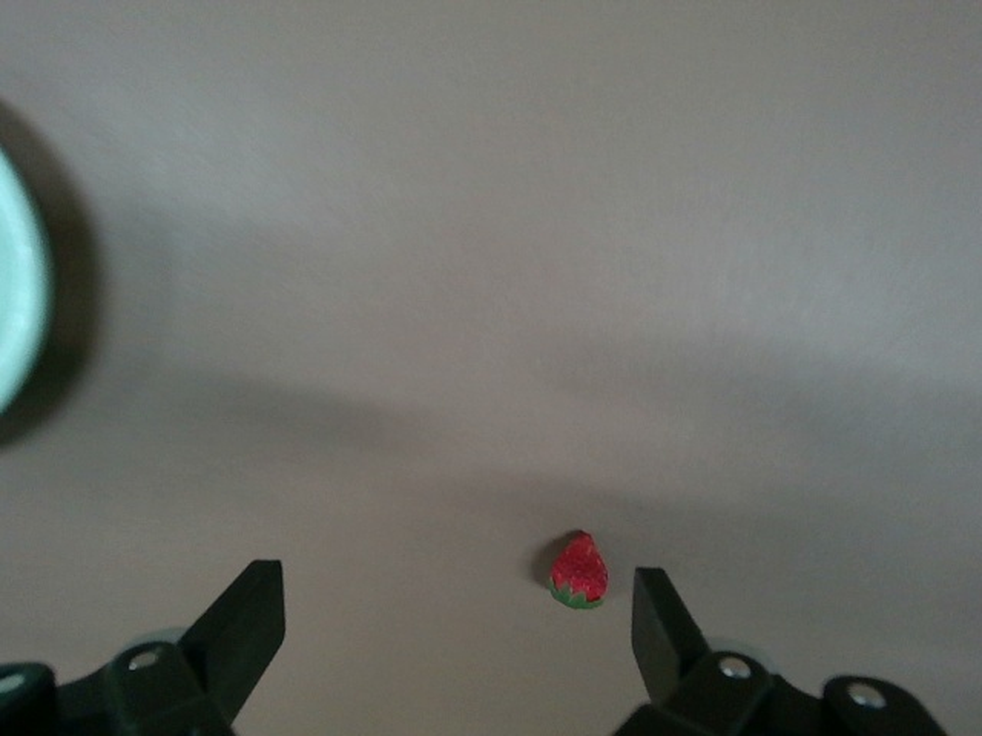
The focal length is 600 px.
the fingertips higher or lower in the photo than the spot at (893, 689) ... Higher
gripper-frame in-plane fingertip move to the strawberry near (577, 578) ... 2.0 inches right; 2.0 inches down
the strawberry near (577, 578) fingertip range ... 5.7 inches
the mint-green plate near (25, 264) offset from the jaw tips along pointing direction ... 4.5 inches
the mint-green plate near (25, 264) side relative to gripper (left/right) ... Left
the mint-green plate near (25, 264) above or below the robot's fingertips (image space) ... Above
